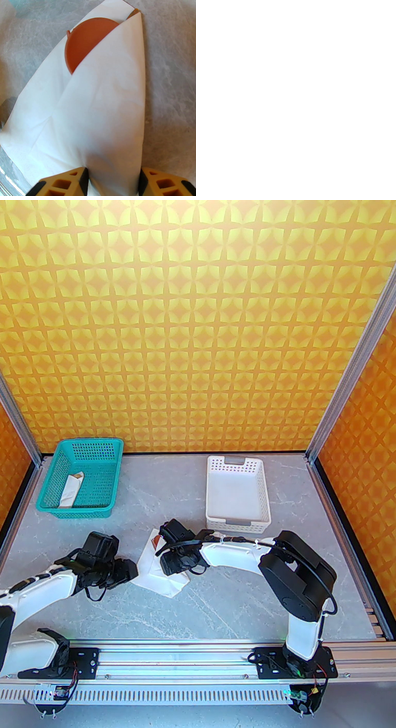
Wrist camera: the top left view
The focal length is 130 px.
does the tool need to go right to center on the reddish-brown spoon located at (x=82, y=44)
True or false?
False.

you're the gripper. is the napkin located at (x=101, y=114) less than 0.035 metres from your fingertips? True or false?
False.

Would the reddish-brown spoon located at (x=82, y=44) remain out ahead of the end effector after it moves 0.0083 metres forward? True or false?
True.

